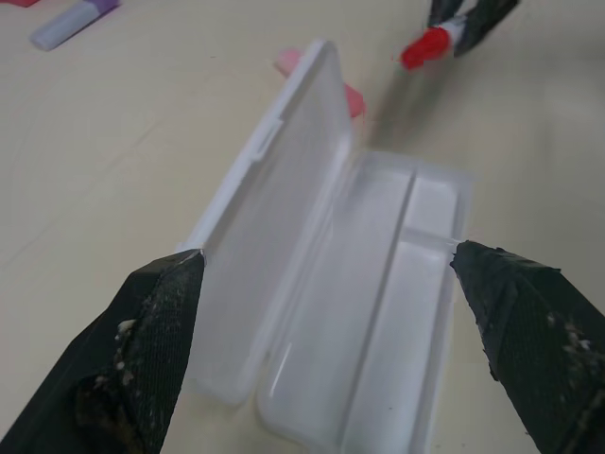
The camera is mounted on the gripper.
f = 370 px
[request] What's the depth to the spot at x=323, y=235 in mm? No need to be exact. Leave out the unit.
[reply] 248
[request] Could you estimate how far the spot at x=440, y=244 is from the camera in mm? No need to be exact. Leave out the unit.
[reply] 238
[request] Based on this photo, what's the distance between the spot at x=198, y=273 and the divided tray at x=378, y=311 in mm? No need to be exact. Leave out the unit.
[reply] 143
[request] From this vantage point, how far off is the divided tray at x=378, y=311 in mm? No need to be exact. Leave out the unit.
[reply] 218
